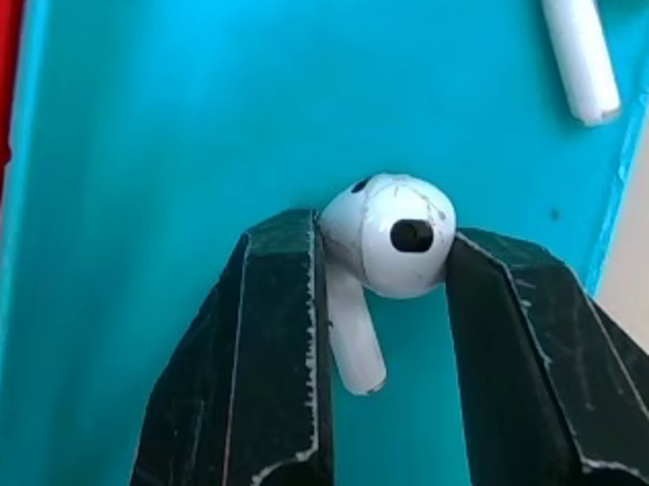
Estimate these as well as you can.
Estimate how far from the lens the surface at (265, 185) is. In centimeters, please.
10.6
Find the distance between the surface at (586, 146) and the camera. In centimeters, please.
11.2
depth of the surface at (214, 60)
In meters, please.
0.101
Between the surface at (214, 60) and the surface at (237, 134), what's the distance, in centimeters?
1.0
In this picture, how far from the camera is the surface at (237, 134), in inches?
4.1
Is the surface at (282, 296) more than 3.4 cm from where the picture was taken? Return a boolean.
True
